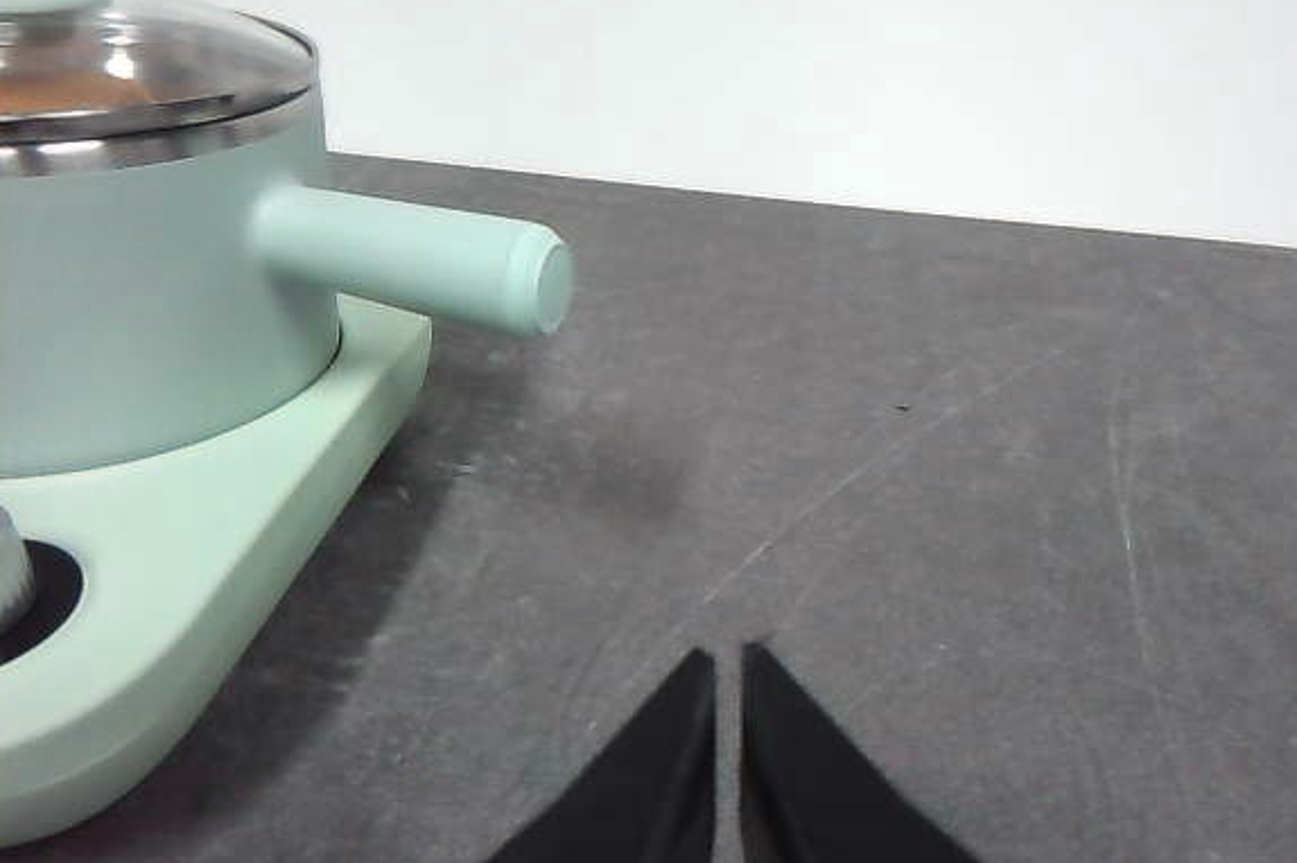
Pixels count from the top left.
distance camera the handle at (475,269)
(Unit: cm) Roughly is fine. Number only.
26
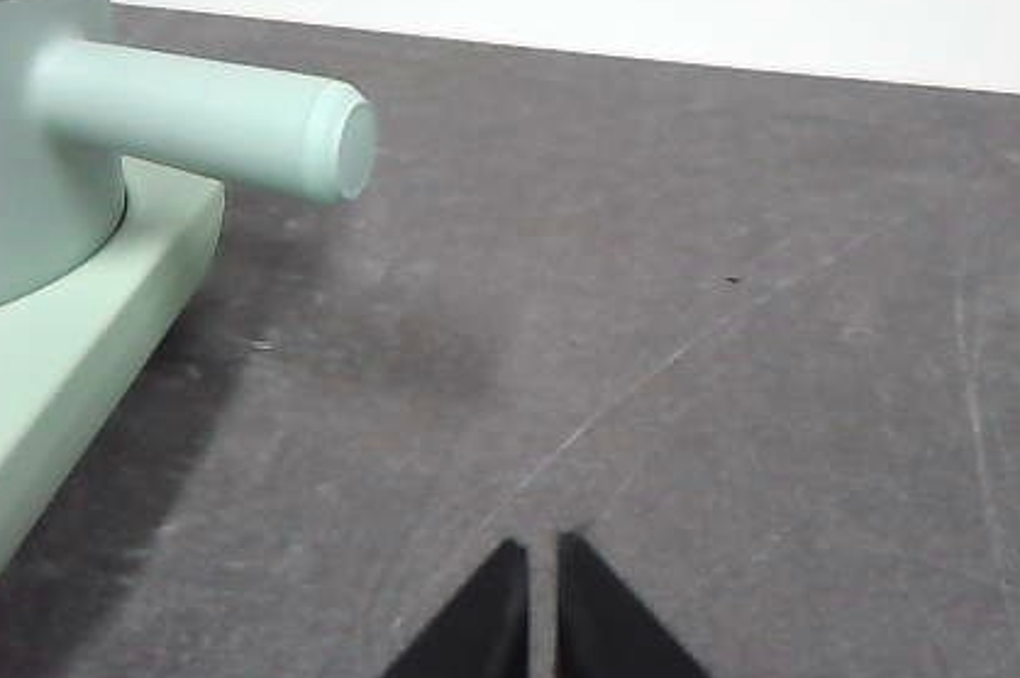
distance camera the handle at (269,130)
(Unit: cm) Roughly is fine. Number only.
26
